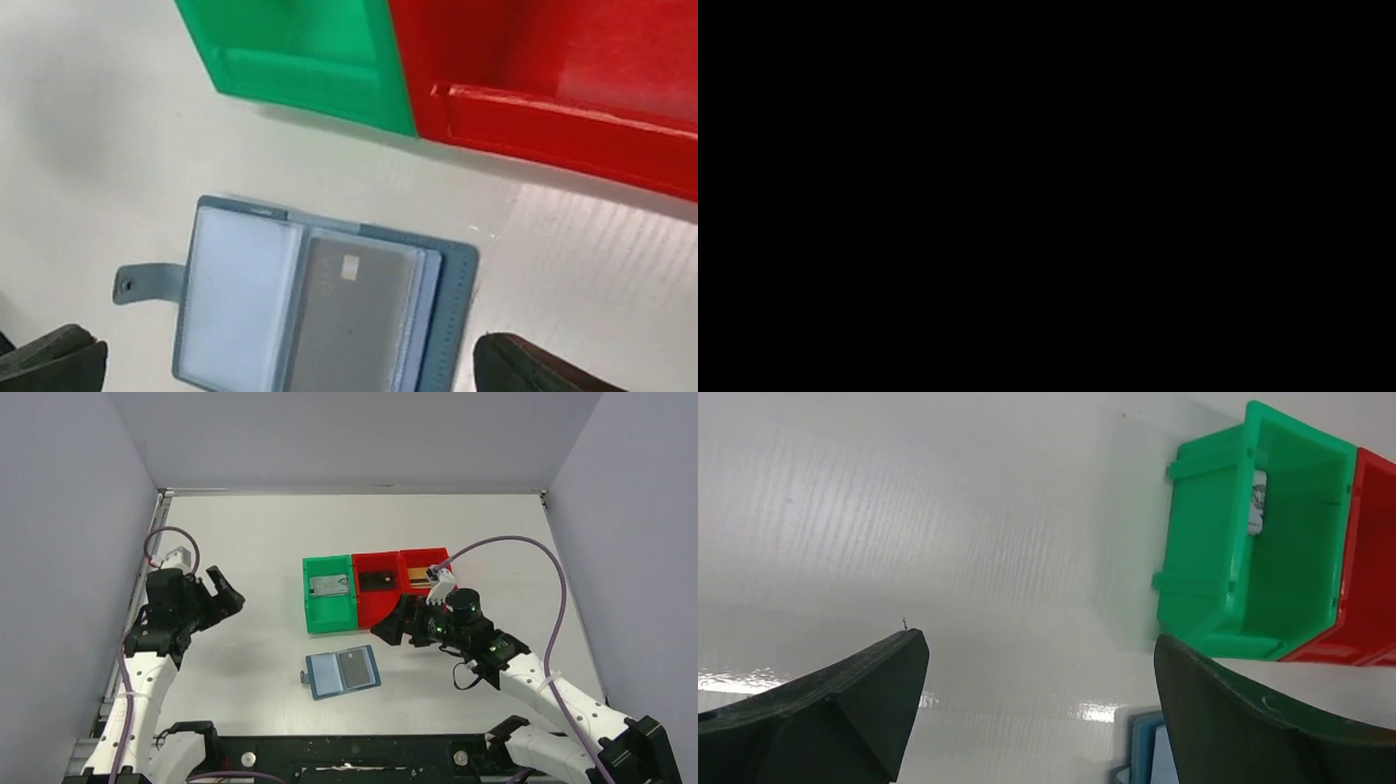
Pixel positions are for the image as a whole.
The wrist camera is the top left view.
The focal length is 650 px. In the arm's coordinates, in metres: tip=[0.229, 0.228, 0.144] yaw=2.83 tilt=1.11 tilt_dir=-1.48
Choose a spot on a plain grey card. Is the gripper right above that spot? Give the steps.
Plain grey card: pixel (346, 338)
Spot straight below the gripper: (509, 334)
Gap right in the picture ≈ -0.071 m
Gap up in the picture ≈ -0.003 m
Picture right, in the arm's axes = (cos(yaw), sin(yaw)) = (cos(2.83), sin(2.83)) = (-0.952, 0.307)
Picture up, in the arm's axes = (-sin(yaw), cos(yaw)) = (-0.307, -0.952)
Move = gap right × picture right + gap up × picture up = -0.071 × (-0.952, 0.307) + (-0.003) × (-0.307, -0.952) = (0.069, -0.019) m
New position = tip + move = (0.229, 0.228) + (0.069, -0.019) = (0.298, 0.209) m
Length of the move = √(0.069² + (-0.019)²) = 0.072 m
Lined up (within 0.02 m)? 0.072 ≥ 0.02, so no
